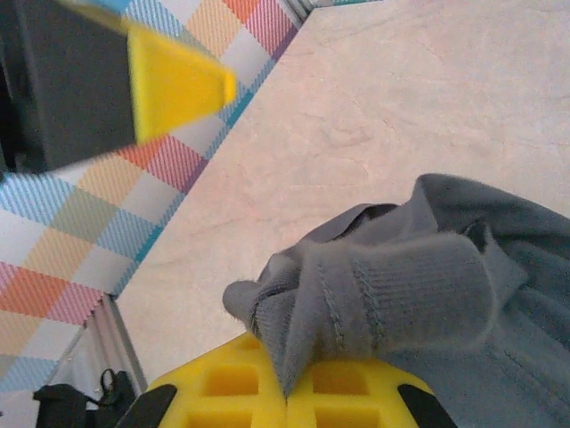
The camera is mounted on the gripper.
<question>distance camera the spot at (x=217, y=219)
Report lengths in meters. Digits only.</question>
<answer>0.58</answer>
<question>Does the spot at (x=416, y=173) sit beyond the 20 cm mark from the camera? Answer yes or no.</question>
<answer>yes</answer>
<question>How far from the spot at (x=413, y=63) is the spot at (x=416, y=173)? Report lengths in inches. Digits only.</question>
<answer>7</answer>
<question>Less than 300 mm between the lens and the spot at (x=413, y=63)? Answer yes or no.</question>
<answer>no</answer>
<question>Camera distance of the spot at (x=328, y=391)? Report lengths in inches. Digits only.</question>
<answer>3</answer>
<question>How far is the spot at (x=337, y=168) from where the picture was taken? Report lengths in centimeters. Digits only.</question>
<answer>46</answer>
